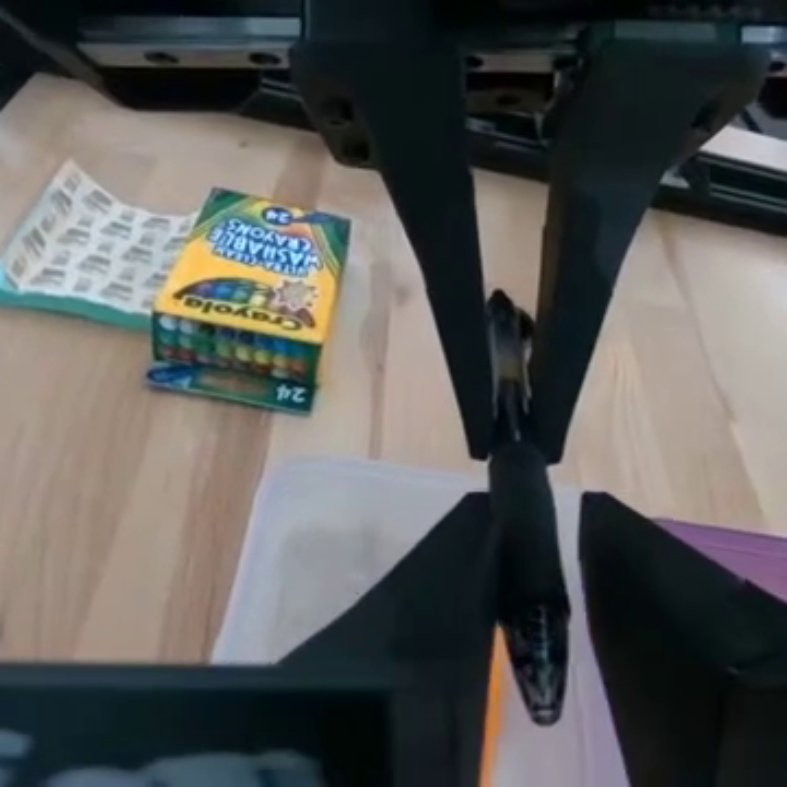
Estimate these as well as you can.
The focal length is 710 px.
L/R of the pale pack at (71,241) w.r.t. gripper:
left
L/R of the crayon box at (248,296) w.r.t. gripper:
left
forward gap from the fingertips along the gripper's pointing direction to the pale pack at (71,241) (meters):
0.24
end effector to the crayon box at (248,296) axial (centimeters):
21
